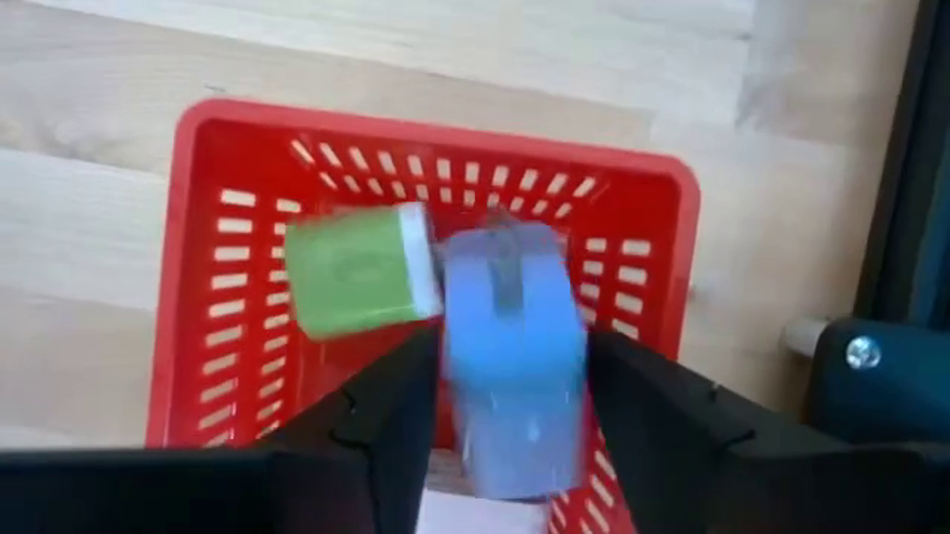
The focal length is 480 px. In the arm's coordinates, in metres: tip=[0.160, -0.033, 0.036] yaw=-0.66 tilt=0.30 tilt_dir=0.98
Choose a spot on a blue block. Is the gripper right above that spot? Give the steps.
Blue block: at (511, 327)
Going straight down, the gripper lands at: (520, 347)
Gap right in the picture: about -0.002 m
Gap up in the picture: about 0.006 m
Picture right, in the arm's axes = (cos(yaw), sin(yaw)) = (cos(-0.66), sin(-0.66)) = (0.790, -0.613)
Picture up, in the arm's axes = (-sin(yaw), cos(yaw)) = (0.613, 0.790)
Move = gap right * picture right + gap up * picture up = -0.002 * (0.790, -0.613) + 0.006 * (0.613, 0.790) = (0.002, 0.006) m
Target = tip + move = (0.160, -0.033) + (0.002, 0.006) = (0.162, -0.027) m
Length of the move = sqrt(0.002^2 + 0.006^2) = 0.006 m
Lined up (within 0.02 m)? 0.006 < 0.02, so yes
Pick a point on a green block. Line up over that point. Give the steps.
Green block: at (356, 270)
Going straight down, the gripper lands at: (520, 347)
Gap right in the picture: about -0.041 m
Gap up in the picture: about 0.017 m
Picture right, in the arm's axes = (cos(yaw), sin(yaw)) = (cos(-0.66), sin(-0.66)) = (0.790, -0.613)
Picture up, in the arm's axes = (-sin(yaw), cos(yaw)) = (0.613, 0.790)
Move = gap right * picture right + gap up * picture up = -0.041 * (0.790, -0.613) + 0.017 * (0.613, 0.790) = (-0.022, 0.039) m
Target = tip + move = (0.160, -0.033) + (-0.022, 0.039) = (0.138, 0.006) m
Length of the move = sqrt((-0.022)^2 + 0.039^2) = 0.045 m
Lined up already (within 0.02 m)? 0.045 >= 0.02, so no
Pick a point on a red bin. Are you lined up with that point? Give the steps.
Red bin: at (223, 223)
Going straight down, the gripper lands at: (520, 347)
Gap right in the picture: about -0.071 m
Gap up in the picture: about 0.028 m
Picture right, in the arm's axes = (cos(yaw), sin(yaw)) = (cos(-0.66), sin(-0.66)) = (0.790, -0.613)
Picture up, in the arm's axes = (-sin(yaw), cos(yaw)) = (0.613, 0.790)
Move = gap right * picture right + gap up * picture up = -0.071 * (0.790, -0.613) + 0.028 * (0.613, 0.790) = (-0.039, 0.066) m
Target = tip + move = (0.160, -0.033) + (-0.039, 0.066) = (0.121, 0.033) m
Length of the move = sqrt((-0.039)^2 + 0.066^2) = 0.077 m
Lined up (within 0.02 m)? 0.077 >= 0.02, so no
